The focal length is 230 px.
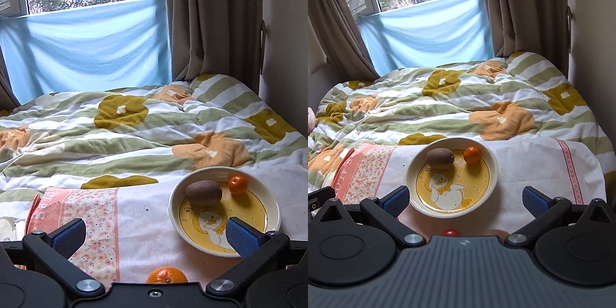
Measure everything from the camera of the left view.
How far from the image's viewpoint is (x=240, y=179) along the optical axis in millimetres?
403

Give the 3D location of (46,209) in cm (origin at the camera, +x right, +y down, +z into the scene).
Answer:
(-21.9, 10.9, 41.4)

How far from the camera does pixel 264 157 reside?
0.78 metres

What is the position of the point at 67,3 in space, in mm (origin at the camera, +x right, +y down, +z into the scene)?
(-565, -1004, 1175)

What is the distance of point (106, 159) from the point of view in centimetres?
82.8

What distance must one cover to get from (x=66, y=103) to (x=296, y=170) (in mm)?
1121

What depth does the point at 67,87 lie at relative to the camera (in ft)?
4.83

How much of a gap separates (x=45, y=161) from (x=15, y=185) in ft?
0.52

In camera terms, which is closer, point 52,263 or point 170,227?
point 52,263

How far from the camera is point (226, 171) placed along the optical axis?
0.44 meters

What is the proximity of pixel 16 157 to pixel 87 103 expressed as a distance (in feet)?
1.50

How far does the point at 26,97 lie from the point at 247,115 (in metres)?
1.47

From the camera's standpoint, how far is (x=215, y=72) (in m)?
1.26

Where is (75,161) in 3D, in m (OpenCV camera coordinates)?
(-0.303, 0.029, 0.839)

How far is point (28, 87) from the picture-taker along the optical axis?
4.665ft

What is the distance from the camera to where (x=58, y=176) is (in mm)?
784

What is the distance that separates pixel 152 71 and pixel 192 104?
1.839ft

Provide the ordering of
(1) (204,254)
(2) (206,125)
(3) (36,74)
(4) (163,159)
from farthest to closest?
(3) (36,74)
(2) (206,125)
(4) (163,159)
(1) (204,254)

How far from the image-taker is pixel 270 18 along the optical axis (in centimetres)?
110.4

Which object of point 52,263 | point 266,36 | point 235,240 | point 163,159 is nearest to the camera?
point 52,263

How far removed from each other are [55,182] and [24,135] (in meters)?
0.38

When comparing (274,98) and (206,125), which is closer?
(206,125)
